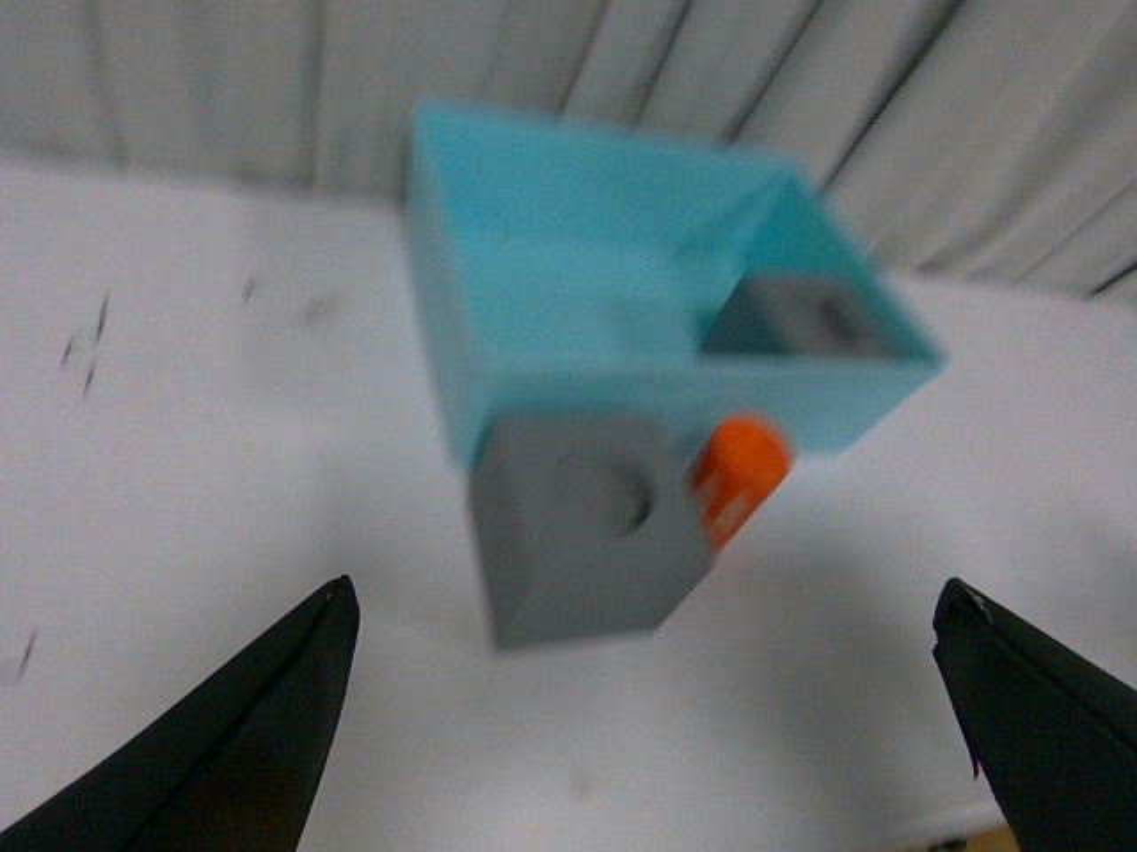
Does the gray cube @ (594,549) fit in 5.8 cm of space side to side?
A. No B. Yes
A
Who is nearer to the camera, the orange cylinder or the gray cube @ (594,549)?
A. the gray cube B. the orange cylinder
A
